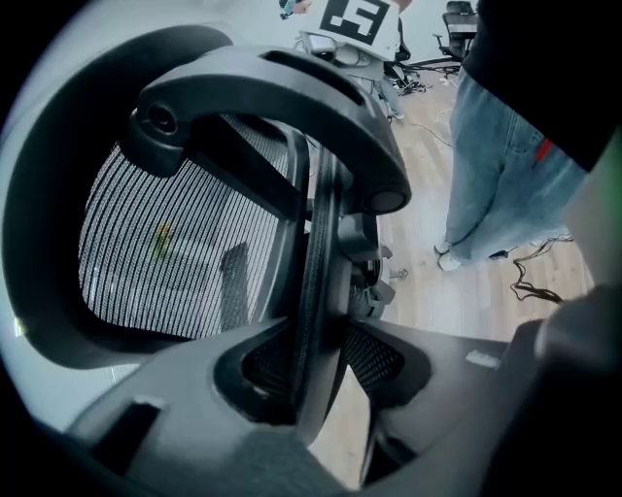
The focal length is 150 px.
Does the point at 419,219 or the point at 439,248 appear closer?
the point at 439,248

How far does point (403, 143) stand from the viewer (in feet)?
3.62

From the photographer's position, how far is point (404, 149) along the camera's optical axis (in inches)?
42.77

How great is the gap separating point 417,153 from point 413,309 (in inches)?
50.31

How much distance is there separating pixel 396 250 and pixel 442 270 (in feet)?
1.10

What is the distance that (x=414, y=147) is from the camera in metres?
1.03

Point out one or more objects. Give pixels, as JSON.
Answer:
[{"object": "mesh backrest", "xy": [194, 252]}]

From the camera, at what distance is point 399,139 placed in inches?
44.67

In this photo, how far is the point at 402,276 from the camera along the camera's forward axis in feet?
2.89

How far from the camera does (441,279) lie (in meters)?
0.73

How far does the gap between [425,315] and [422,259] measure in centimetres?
36.2

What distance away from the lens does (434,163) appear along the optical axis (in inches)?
35.63

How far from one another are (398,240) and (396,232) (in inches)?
2.54

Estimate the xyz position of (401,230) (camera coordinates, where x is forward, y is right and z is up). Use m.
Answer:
(0.966, 0.641, 0.119)

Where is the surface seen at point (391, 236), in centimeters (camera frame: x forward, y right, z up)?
(100.4, 57.2, 7.8)

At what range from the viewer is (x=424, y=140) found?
989mm
